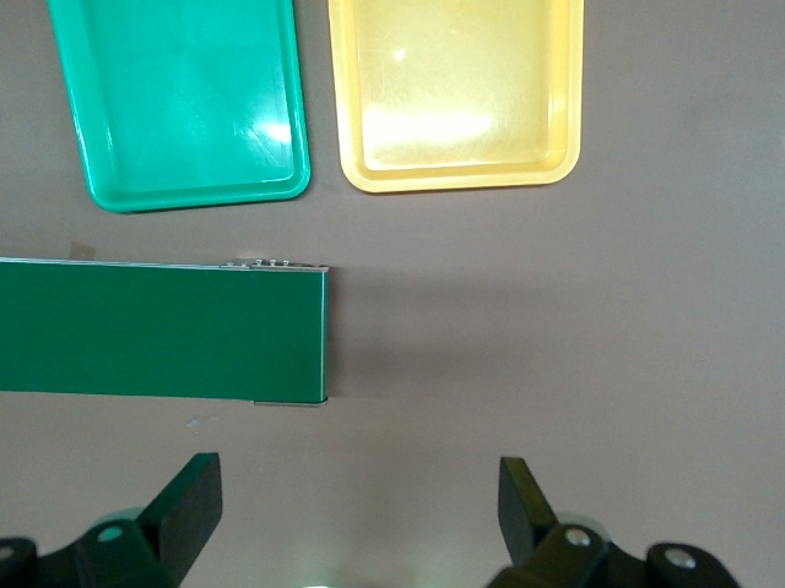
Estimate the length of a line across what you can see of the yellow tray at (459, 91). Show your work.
Real size ≈ 26.3 cm
Edges: (336, 96), (579, 96)
Size in the image = 579 - 336 = 243 px
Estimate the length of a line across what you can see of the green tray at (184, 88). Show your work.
Real size ≈ 25.1 cm
Edges: (71, 107), (301, 88)
Size in the image = √((301 - 71)² + (107 - 88)²) = 231 px
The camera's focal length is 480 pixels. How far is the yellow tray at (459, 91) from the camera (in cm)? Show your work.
Distance from the camera = focal length · real size / size in the image = 480 · 26.3 / 243 = 52.0 cm
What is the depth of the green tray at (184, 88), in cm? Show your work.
Distance from the camera = focal length · real size / size in the image = 480 · 25.1 / 231 = 52.2 cm
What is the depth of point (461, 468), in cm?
62.3
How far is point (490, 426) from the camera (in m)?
0.61
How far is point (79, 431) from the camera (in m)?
0.61
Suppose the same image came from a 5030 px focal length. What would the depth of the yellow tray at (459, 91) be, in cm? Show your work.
Distance from the camera = focal length · real size / size in the image = 5030 · 26.3 / 243 = 544.4 cm
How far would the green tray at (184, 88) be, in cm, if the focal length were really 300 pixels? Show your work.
Distance from the camera = focal length · real size / size in the image = 300 · 25.1 / 231 = 32.6 cm
